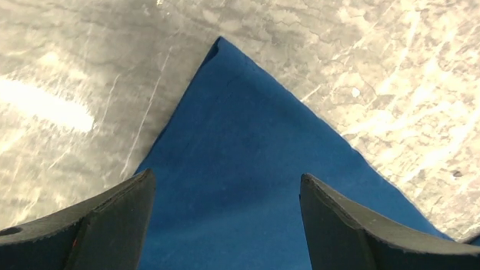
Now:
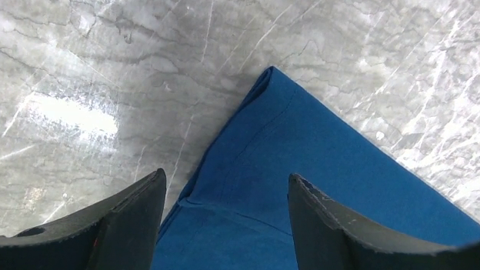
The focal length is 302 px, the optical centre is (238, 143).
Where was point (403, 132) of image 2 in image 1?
[377, 92]
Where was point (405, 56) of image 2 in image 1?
[382, 12]
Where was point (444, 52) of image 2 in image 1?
[418, 13]
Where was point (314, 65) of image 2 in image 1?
[296, 8]
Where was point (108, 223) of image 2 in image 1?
on the gripper
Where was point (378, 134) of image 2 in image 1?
[354, 90]
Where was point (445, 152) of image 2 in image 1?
[414, 118]
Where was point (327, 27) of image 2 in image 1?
out of view
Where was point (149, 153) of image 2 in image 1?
[122, 84]
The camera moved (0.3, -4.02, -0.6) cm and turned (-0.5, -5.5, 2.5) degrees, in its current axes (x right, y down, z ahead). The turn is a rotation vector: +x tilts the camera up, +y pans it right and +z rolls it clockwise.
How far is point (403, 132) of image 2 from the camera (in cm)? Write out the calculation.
Same point in image 1: (377, 92)
Lens distortion: small
With the camera's turn undone = (377, 92) rotated by (0.5, 5.5, -2.5) degrees = (412, 80)
Disparity in y = 80 − 132 = -52 px
Pixels from centre = 80 − 143 = -63 px
Depth = (focal length × move down − pixels from centre × move ahead) ÷ disparity = (302 × (-4.02) − (-63) × (-0.6)) ÷ (-52) = (-1214.04 − 37.8) ÷ (-52) = -1251.84 ÷ (-52) = 24.1 cm
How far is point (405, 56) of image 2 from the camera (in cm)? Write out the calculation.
Same point in image 1: (382, 12)
Lens distortion: small
With the camera's turn undone = (382, 12) rotated by (0.5, 5.5, -2.5) degrees = (414, -5)
Disparity in y = -5 − 56 = -61 px
Pixels from centre = -5 − 143 = -148 px
Depth = (focal length × move down − pixels from centre × move ahead) ÷ disparity = (302 × (-4.02) − (-148) × (-0.6)) ÷ (-61) = (-1214.04 − 88.8) ÷ (-61) = -1302.84 ÷ (-61) = 21.4 cm
